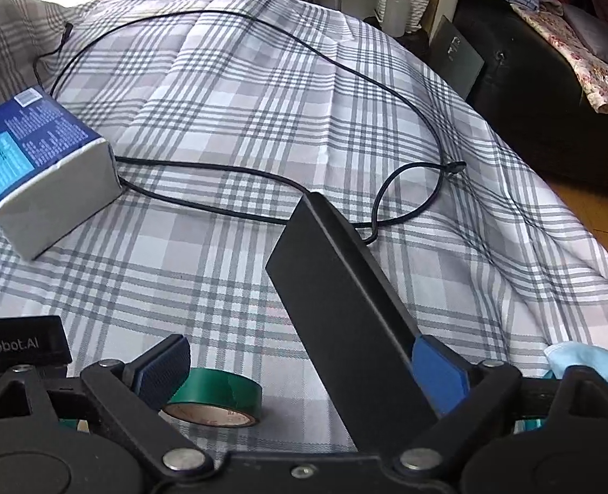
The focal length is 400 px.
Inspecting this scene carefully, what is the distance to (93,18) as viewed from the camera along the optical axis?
463 mm

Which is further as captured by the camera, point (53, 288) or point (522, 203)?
point (522, 203)

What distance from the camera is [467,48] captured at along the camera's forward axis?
838 millimetres

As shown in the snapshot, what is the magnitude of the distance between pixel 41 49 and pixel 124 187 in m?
0.300

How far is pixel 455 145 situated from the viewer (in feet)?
1.388

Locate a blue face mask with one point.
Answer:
(594, 357)

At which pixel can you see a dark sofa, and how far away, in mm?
(580, 133), 810 mm

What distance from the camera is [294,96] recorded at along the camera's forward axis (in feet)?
1.287

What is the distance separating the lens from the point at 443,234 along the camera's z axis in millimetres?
296

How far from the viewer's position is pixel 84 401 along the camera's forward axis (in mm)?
77

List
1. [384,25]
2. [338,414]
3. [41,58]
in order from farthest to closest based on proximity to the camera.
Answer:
[384,25]
[41,58]
[338,414]

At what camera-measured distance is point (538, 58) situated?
2.432ft

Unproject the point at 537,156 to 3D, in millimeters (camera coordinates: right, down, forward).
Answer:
(607, -237, 910)

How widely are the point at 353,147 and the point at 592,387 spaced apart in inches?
11.91

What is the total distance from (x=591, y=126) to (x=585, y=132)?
24mm

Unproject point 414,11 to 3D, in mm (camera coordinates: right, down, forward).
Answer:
(281, -602, 879)

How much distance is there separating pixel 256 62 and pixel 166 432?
1.451 feet

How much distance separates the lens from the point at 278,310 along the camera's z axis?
24.3 cm

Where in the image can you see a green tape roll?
[215,400]

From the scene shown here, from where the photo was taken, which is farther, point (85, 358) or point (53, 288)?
point (53, 288)

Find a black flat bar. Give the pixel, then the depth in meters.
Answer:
(344, 305), 0.194 meters

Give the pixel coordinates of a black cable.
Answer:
(275, 175)
